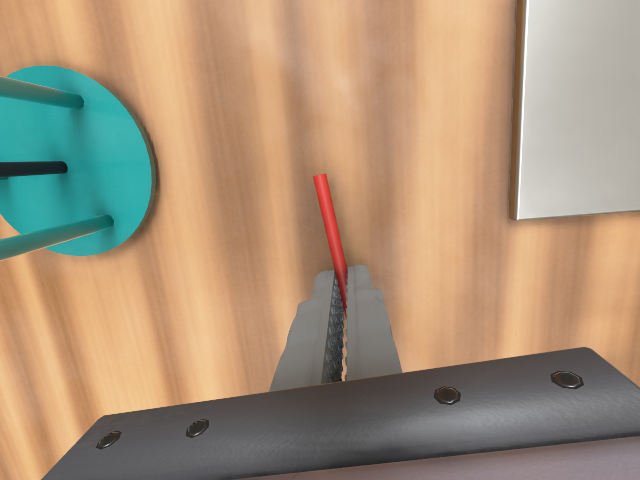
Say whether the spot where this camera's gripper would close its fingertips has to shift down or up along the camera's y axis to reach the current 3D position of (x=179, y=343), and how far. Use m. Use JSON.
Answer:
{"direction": "down", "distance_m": 0.039}

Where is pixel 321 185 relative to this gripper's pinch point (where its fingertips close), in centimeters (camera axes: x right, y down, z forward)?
(-1.4, -5.4, -2.0)

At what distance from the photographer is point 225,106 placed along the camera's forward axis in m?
0.171

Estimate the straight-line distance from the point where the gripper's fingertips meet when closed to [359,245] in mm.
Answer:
25

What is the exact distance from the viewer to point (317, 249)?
0.612 ft

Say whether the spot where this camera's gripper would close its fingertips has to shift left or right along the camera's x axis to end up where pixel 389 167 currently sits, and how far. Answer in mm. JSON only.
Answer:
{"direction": "right", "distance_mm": 22}

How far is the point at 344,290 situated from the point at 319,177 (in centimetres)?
6.1

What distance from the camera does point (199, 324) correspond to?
204mm

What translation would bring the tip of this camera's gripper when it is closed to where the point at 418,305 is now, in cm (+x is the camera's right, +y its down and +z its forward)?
(4.3, 1.1, 0.7)

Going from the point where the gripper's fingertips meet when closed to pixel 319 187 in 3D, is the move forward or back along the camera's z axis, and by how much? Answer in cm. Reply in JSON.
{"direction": "back", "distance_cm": 1.9}

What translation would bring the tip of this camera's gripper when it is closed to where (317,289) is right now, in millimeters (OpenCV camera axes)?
(-15, -3, -25)

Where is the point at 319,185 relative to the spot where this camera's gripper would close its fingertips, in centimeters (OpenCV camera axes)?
(-1.5, -5.4, -2.0)

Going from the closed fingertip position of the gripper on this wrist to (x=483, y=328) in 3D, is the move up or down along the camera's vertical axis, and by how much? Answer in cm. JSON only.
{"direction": "down", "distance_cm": 2.5}

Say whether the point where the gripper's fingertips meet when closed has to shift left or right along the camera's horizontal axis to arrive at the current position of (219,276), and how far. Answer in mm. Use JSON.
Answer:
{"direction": "left", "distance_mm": 74}

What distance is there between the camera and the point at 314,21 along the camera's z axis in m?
0.159

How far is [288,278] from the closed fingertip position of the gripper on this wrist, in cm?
3.4

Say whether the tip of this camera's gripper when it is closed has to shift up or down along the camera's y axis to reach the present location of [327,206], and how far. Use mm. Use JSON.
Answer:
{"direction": "up", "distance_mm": 44}

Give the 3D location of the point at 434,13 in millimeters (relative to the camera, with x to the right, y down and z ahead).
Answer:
(54, -106, 154)
